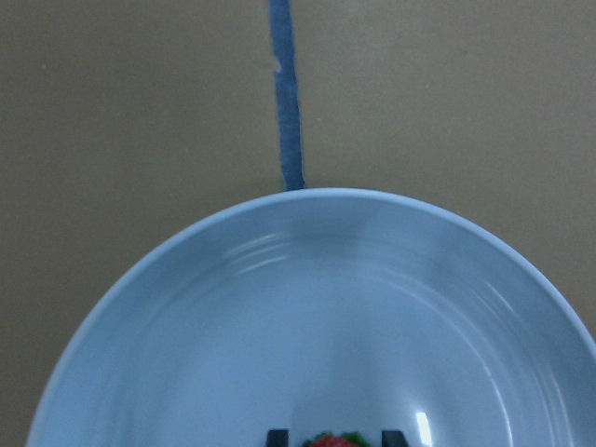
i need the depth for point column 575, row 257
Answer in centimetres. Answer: 18.2 cm
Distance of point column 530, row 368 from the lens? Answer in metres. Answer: 0.168 m
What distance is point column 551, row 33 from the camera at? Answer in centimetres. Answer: 19.4 cm
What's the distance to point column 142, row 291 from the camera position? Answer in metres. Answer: 0.153 m
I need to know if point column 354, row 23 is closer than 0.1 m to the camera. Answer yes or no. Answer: No
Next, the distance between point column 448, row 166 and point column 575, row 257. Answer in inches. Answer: 2.6 in
